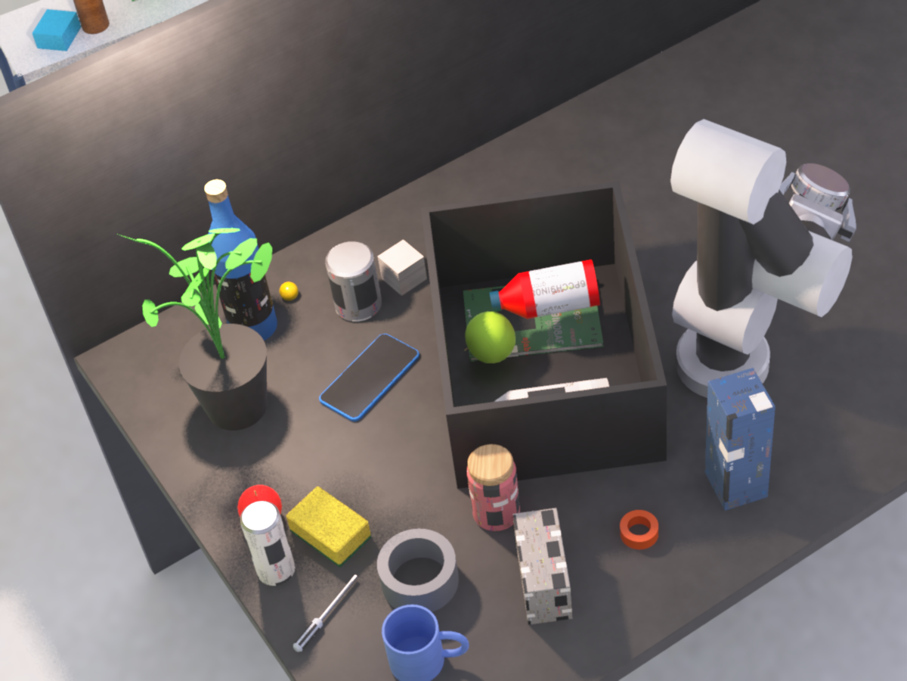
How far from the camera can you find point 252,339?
247.0 centimetres

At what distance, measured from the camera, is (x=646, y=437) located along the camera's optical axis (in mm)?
2357

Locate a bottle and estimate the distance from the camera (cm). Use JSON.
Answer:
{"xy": [549, 290], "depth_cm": 246.9}

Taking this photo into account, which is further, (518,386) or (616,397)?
(518,386)

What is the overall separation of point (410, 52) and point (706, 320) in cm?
66.1

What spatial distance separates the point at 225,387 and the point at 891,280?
3.353 ft

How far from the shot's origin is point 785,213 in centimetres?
223.4

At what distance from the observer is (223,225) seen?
8.054 feet

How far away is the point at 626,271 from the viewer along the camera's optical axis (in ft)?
8.159

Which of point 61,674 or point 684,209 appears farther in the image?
point 61,674

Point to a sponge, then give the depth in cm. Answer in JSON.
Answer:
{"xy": [329, 526], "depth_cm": 233.4}

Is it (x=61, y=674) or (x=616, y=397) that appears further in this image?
(x=61, y=674)

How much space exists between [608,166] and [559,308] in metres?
0.416

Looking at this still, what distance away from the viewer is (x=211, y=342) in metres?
2.474

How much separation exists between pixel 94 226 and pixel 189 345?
231 millimetres

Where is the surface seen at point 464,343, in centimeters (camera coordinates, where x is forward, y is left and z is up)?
(257.6, -1.7, -0.5)

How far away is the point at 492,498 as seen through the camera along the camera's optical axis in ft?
7.497

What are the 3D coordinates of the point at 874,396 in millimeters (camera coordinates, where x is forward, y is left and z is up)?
(2444, -609, -80)

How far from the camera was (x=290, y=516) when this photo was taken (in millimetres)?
2351
